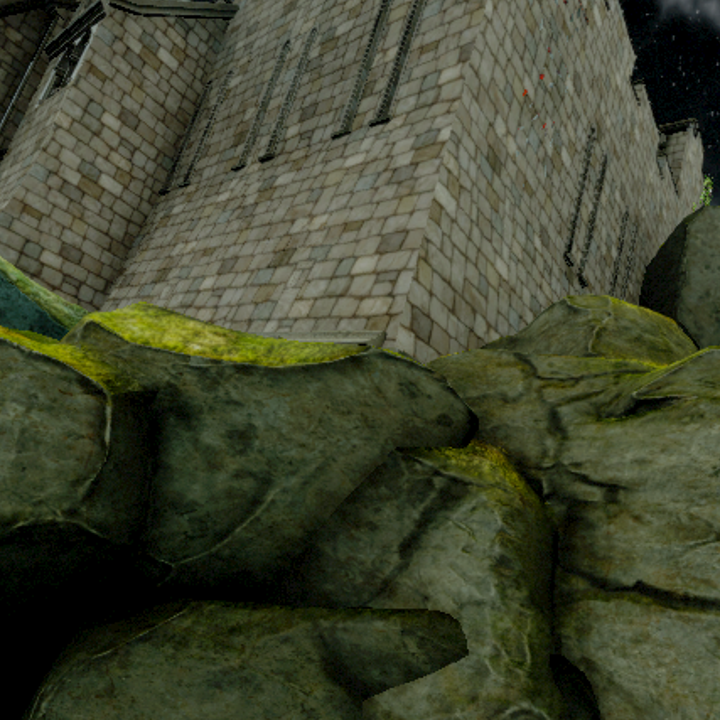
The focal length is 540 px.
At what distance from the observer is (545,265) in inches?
428

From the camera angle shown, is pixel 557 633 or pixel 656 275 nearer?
pixel 557 633

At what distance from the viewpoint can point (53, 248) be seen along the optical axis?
43.0 ft

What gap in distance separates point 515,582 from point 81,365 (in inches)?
115

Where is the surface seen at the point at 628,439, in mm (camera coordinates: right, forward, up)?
(1922, 3663, -574)

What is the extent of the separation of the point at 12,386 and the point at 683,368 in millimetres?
4209

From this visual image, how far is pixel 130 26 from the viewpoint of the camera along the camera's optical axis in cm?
1467

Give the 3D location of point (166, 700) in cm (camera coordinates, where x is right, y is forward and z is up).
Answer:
(-110, 305, -195)

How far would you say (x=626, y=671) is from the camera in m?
2.70

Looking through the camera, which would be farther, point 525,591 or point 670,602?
point 525,591

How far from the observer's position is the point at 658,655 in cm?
263

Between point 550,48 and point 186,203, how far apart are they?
8681mm

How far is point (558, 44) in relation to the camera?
1134cm

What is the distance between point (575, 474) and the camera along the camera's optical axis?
12.5ft

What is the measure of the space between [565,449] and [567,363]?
91 cm

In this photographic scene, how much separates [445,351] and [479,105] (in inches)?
179

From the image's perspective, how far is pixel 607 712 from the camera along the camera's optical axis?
8.86ft

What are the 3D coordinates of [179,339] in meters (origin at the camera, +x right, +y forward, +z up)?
(-1.21, 3.83, 0.12)

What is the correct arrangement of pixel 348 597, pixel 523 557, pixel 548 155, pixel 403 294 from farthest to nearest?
pixel 548 155 → pixel 403 294 → pixel 348 597 → pixel 523 557

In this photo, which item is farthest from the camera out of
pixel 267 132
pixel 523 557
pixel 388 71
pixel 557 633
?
pixel 267 132

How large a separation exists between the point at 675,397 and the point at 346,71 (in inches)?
398

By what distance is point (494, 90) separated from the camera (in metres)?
9.51

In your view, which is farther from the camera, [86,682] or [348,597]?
[348,597]
